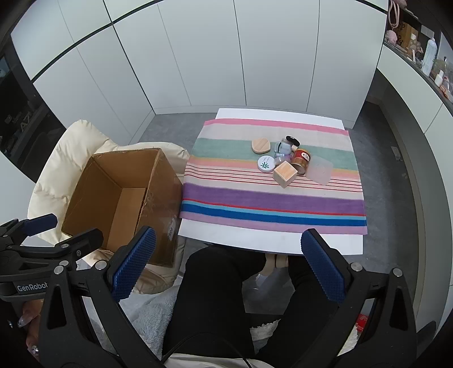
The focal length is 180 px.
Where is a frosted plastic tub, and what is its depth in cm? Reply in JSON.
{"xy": [319, 170], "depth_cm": 51.0}
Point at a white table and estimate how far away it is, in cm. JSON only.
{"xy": [255, 241], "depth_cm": 43.7}
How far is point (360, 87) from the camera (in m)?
0.807
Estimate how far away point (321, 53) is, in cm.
73.4
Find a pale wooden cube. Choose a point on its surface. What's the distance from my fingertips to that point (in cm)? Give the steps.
Where the fingertips would meet: pixel (228, 227), depth ≈ 12.9 cm
Pale wooden cube: pixel (285, 174), depth ≈ 47.2 cm
Ahead = object depth - fingertip depth = 47.2 - 12.9 = 34.3 cm
Right of the fingertips ≈ 16.1 cm
Down from the fingertips ≈ -4.8 cm
Total distance = √(ahead² + right² + down²) = √(34.3² + 16.1² + (-4.8)²) = 38.2 cm
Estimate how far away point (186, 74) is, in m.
1.107
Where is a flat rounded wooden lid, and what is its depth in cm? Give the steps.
Location: (260, 146)
Edges: (251, 147), (270, 144)
Size in the image = √((270 - 251)² + (147 - 144)²) = 19 px
Real size ≈ 6.4 cm
Distance = focal length × real size / size in the image = 180 × 6.4 / 19 = 60.6 cm
